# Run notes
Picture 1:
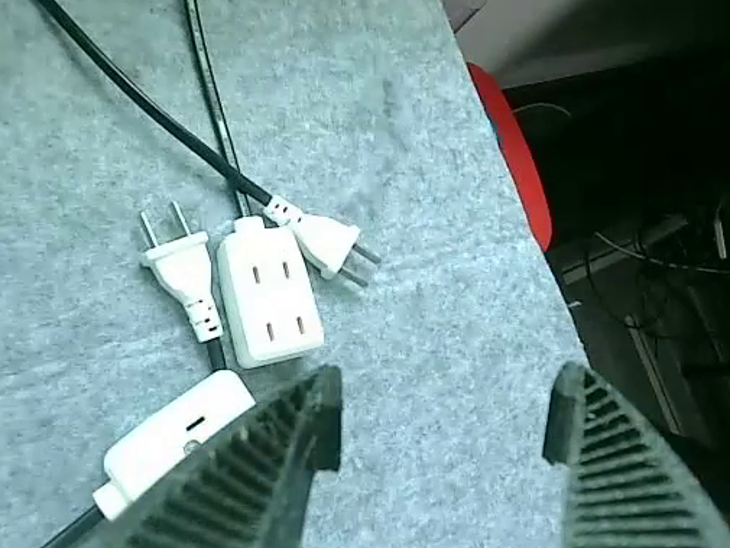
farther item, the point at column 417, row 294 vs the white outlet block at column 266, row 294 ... point at column 417, row 294
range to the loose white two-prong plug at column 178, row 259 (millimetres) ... 268
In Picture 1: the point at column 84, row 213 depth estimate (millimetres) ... 265
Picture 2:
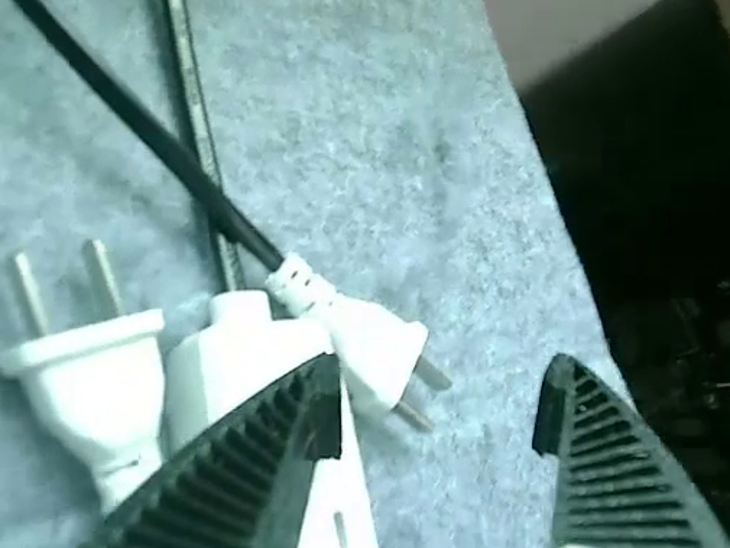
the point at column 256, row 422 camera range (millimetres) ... 106
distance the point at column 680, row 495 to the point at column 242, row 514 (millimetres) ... 60
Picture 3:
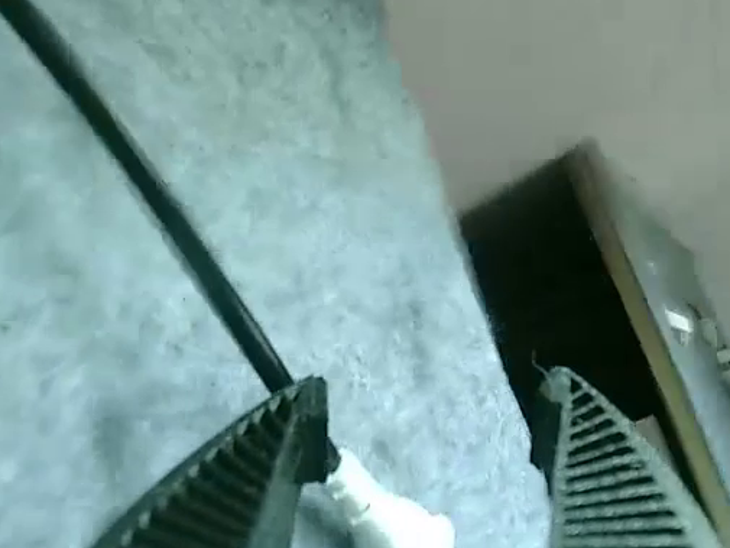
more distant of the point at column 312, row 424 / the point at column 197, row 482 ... point at column 312, row 424
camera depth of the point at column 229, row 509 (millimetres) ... 92
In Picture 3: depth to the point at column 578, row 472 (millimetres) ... 96
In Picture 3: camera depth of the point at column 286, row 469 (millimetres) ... 107
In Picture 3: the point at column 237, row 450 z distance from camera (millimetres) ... 103
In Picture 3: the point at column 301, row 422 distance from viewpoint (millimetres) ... 116
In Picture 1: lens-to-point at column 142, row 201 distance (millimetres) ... 278
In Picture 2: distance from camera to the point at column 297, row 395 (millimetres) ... 119
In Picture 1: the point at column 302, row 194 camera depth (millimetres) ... 321
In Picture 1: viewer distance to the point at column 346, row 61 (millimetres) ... 356
